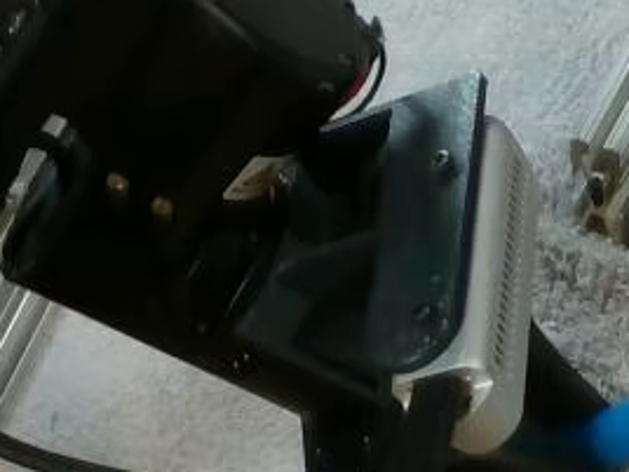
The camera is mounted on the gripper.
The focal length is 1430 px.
### Going by depth from the camera, is point (364, 245) the nearer one relative to point (604, 290)? Write 1 for yes and 0 for no.
1

### Find the distance between point (442, 184) and the camera.
0.339 metres

### Point (181, 379) or point (332, 259), farther from camera?
Point (181, 379)

### how far apart point (364, 245) and point (604, 290)
0.157 metres

### Pick the farther one: point (491, 252) or point (350, 461).
Point (350, 461)

### Say how far point (181, 379) is from point (350, 461).
0.264 metres

